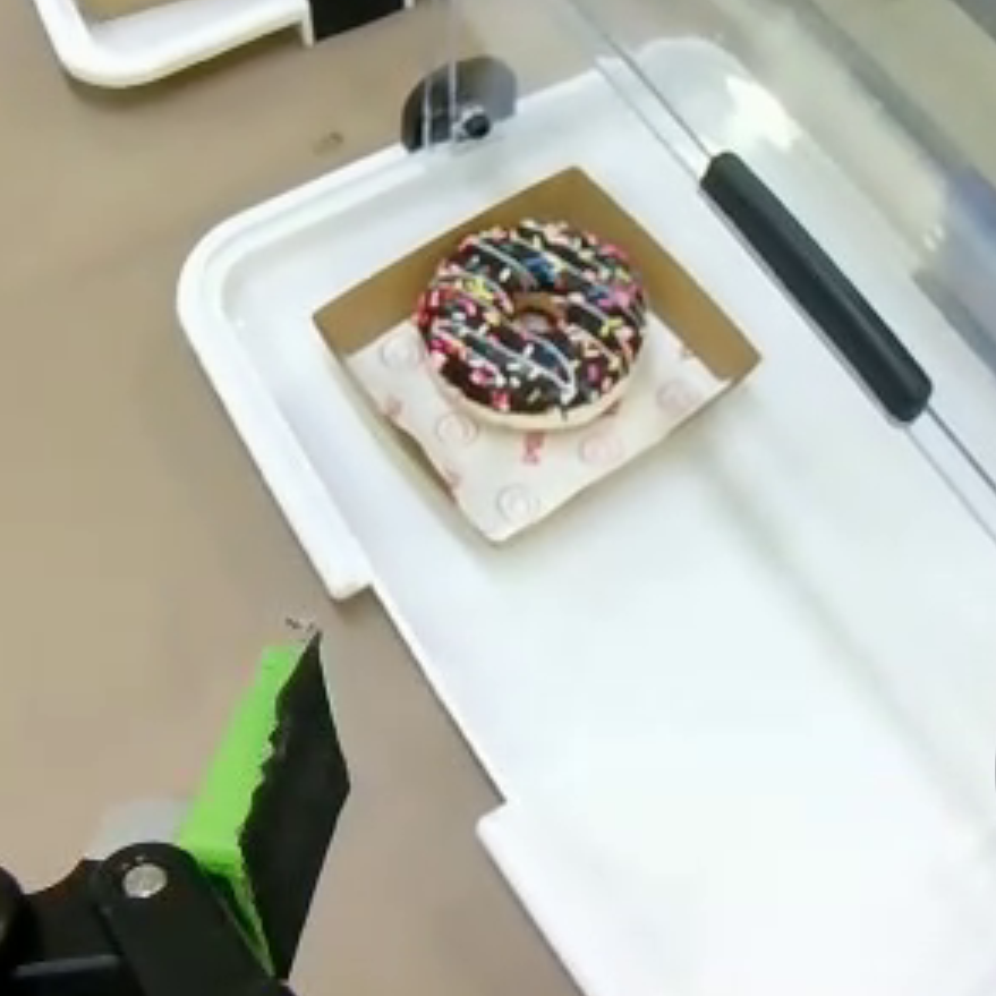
Input: I'm about to grab the chocolate donut located at column 531, row 314. How wide is it?
Output: 3.7 inches
Input: Need depth of the chocolate donut located at column 531, row 314 from the camera.
Output: 19.7 inches
